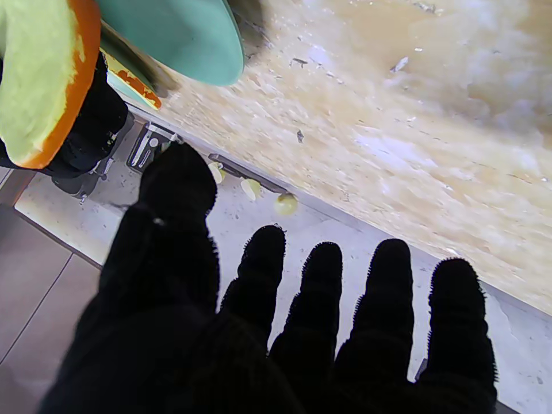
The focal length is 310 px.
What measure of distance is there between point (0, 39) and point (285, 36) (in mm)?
158

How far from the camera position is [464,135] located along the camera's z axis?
18.7 centimetres

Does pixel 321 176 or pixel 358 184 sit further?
pixel 321 176

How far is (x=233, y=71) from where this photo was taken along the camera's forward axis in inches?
8.92

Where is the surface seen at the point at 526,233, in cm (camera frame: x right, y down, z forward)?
(20.7, 2.2, 25.3)

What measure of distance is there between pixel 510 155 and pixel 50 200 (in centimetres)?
81.6

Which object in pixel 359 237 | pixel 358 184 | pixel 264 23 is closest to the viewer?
pixel 264 23

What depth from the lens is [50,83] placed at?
0.478ft

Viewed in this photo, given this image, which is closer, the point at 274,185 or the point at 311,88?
the point at 311,88

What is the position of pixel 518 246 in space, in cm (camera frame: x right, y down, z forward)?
(22.2, 3.6, 28.1)

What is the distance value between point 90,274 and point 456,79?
0.725 metres

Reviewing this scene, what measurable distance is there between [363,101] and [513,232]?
0.589 feet

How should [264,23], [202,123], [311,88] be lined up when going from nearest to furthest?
[264,23] → [311,88] → [202,123]

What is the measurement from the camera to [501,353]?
46.0 cm

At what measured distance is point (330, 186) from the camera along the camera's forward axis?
0.434 meters

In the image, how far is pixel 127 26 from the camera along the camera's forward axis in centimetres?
27.5

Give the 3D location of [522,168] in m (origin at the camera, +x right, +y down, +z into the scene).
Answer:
(0.148, -0.023, 0.185)

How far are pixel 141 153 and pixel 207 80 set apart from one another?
1.576 feet

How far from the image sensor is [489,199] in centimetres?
23.7

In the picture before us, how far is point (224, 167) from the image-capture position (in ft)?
2.054

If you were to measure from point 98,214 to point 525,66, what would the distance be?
721 millimetres

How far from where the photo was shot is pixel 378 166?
0.965 feet

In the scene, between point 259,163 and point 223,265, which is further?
point 223,265
